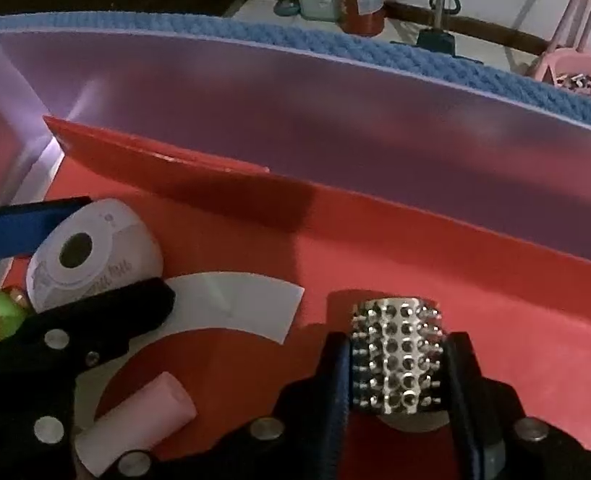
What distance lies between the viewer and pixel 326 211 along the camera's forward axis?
0.429 feet

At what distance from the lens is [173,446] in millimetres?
131

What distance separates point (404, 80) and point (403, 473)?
10.5cm

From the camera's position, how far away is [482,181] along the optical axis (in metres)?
0.102

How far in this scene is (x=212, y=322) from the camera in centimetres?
14.5

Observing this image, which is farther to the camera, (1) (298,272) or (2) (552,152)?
(1) (298,272)

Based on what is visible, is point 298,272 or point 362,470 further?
point 298,272

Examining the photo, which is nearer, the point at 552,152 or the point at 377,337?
the point at 552,152

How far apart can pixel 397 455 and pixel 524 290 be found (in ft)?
0.203

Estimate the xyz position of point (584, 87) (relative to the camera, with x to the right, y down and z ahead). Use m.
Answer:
(0.754, -0.418, 0.953)

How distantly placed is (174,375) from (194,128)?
0.267 ft

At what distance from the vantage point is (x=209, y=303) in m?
0.148

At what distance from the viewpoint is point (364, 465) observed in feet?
0.383

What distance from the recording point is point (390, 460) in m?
0.116

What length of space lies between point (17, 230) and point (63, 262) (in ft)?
0.079

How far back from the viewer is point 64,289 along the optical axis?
0.433ft

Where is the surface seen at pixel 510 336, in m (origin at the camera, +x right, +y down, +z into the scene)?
(0.063, 0.029, 0.118)

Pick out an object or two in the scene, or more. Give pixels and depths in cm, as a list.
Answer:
- silver studded block (398,358): 10.8 cm
- pink cylinder (137,422): 12.1 cm
